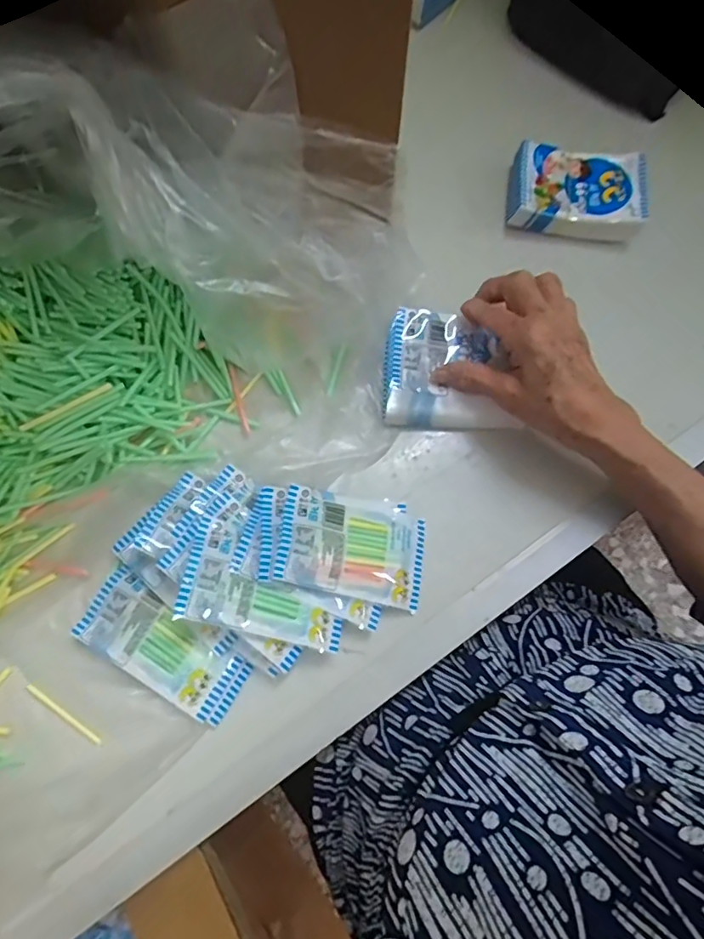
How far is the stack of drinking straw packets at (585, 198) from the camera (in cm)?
45.4
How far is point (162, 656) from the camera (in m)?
0.347
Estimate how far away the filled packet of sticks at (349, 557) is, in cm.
36.5
